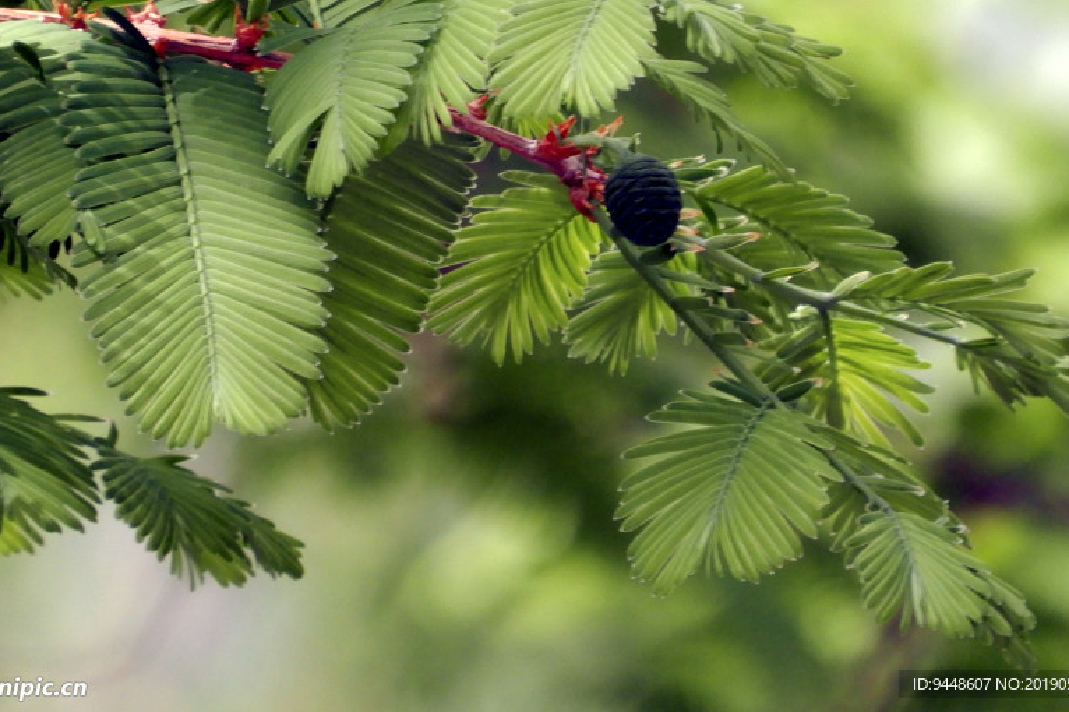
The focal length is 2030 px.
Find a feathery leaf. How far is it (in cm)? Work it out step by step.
Location: (383, 271)
Edges: (331, 425), (426, 148)
Span in pixels = sqrt((426 - 331)^2 + (425 - 148)^2) = 293 px
True span ≈ 5.6 cm
Depth = focal length * true span / span in pixels = 2030 * 5.6 / 293 = 38.8 cm
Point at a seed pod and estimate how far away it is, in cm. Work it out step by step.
Location: (644, 200)
Edges: (632, 158), (656, 245)
Span in pixels = sqrt((656 - 632)^2 + (245 - 158)^2) = 90 px
True span ≈ 1.7 cm
Depth = focal length * true span / span in pixels = 2030 * 1.7 / 90 = 38.3 cm
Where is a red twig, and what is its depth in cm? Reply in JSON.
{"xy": [249, 59], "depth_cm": 40.0}
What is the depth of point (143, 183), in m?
0.38
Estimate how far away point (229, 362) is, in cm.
35.4
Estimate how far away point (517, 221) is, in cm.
40.7
